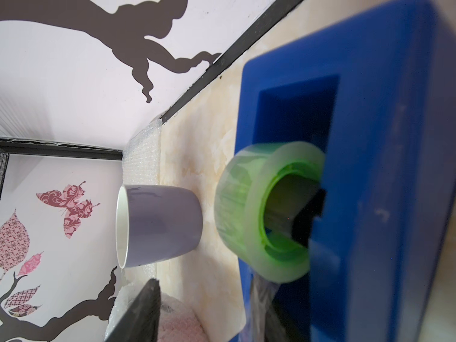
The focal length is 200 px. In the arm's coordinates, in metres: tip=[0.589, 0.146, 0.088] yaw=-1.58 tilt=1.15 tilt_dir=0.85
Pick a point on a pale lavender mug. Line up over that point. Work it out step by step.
Pale lavender mug: at (158, 213)
Spot straight below the gripper: (214, 289)
Error right in the picture ≈ -0.125 m
Error up in the picture ≈ 0.035 m
Picture right, in the arm's axes = (cos(yaw), sin(yaw)) = (cos(-1.58), sin(-1.58)) = (-0.009, -1.000)
Picture up, in the arm's axes = (-sin(yaw), cos(yaw)) = (1.000, -0.009)
Move = error right · picture right + error up · picture up = -0.125 · (-0.009, -1.000) + 0.035 · (1.000, -0.009) = (0.036, 0.125) m
Target = tip + move = (0.589, 0.146) + (0.036, 0.125) = (0.625, 0.271) m
Distance to move = √(0.036² + 0.125²) = 0.130 m
Lined up already (within 0.02 m)? 0.130 ≥ 0.02, so no
